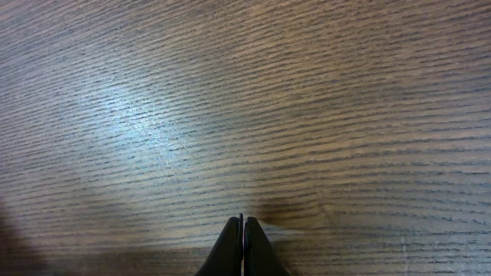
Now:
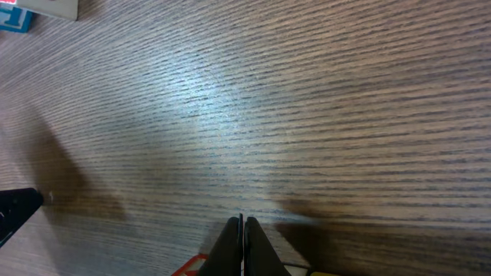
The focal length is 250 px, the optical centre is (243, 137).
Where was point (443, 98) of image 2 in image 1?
[190, 149]
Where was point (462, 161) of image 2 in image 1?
[207, 192]
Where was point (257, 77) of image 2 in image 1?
[79, 134]
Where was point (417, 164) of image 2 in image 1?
[184, 196]
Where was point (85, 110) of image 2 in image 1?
out of view
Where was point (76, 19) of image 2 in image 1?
out of view
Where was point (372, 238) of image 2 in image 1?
[167, 255]
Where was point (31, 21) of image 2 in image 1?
out of view
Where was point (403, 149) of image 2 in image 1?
[174, 186]
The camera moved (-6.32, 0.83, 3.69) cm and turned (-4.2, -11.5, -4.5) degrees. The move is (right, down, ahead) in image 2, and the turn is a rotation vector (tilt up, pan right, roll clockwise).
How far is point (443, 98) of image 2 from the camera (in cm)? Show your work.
Match in image 1: (190, 149)
Lens distortion: small
With the camera's turn undone = (190, 149) rotated by (4.2, 11.5, 4.5) degrees = (241, 128)
Disparity in x = 241 − 443 = -202 px
Pixels from centre = 241 − 243 = -2 px
Depth = (focal length × move right − pixels from centre × move ahead) / disparity = (250 × (-6.32) − (-2) × 3.69) / (-202) = (-1580 − (-7.38)) / (-202) = -1572.62 / (-202) = 7.8 cm
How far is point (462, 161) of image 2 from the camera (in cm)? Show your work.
Match in image 1: (207, 192)
Lens distortion: small
With the camera's turn undone = (207, 192) rotated by (4.2, 11.5, 4.5) degrees = (254, 172)
Disparity in x = 254 − 462 = -208 px
Pixels from centre = 254 − 243 = 11 px
Depth = (focal length × move right − pixels from centre × move ahead) / disparity = (250 × (-6.32) − 11 × 3.69) / (-208) = (-1580 − 40.59) / (-208) = -1620.59 / (-208) = 7.8 cm
